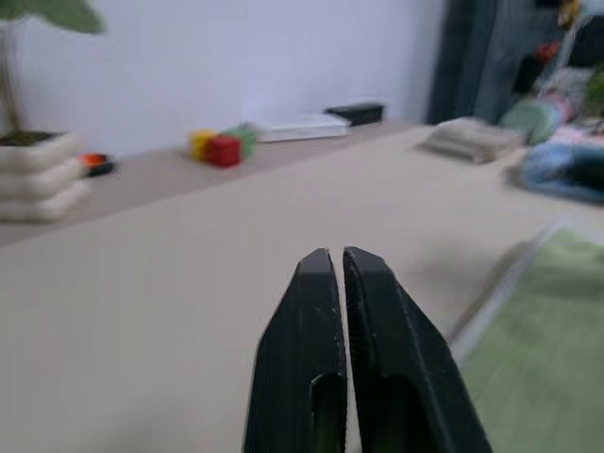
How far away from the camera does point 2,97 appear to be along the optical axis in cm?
36.9

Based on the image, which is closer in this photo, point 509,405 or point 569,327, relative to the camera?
point 509,405

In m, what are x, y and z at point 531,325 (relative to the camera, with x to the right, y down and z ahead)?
(0.159, 0.067, 0.257)

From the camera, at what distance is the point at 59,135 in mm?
406

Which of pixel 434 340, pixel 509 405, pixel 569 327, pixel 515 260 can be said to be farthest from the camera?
pixel 515 260

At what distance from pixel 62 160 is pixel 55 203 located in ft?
0.159

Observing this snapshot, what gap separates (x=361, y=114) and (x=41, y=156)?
625mm

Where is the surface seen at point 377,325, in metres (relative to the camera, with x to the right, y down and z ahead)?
(0.013, 0.017, 0.066)

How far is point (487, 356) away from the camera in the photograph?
9.03 inches

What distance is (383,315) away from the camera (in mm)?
68

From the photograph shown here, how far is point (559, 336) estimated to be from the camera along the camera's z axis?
250 millimetres

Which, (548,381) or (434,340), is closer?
(434,340)

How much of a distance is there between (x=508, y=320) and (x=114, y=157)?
563mm

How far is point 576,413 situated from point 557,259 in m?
0.179

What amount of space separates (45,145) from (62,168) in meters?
0.032

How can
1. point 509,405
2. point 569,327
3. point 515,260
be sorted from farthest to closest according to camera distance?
point 515,260, point 569,327, point 509,405

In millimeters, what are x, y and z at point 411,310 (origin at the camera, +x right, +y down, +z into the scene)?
(21, 16, 72)

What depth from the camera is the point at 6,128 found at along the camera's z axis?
403 millimetres

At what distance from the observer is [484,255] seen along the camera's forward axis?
0.345m

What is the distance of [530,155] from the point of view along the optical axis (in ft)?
1.829

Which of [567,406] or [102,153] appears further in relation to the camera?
[102,153]

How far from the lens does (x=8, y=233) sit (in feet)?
1.190

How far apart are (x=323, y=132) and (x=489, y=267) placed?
0.477 m
